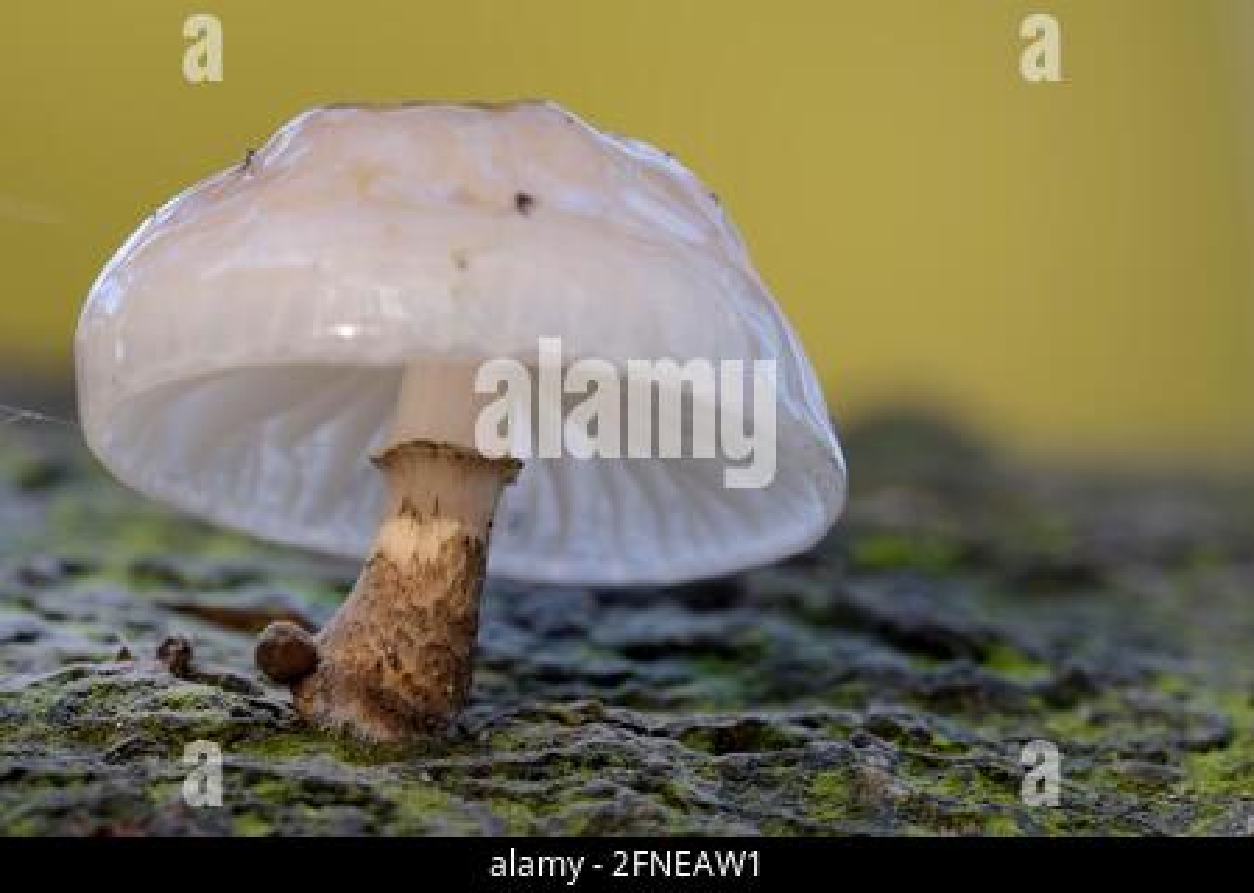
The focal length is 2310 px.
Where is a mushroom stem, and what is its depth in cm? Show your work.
Position in the image: (403, 604)
Edge pixels: (344, 729), (473, 450)
Size in the image = √((473 - 344)² + (729 - 450)²) = 307 px
Actual size ≈ 2.2 cm
Depth = focal length · actual size / size in the image = 2310 · 2.2 / 307 = 16.6 cm
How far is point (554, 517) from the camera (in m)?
0.199
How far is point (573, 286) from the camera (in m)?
0.143
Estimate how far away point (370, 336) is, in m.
0.141
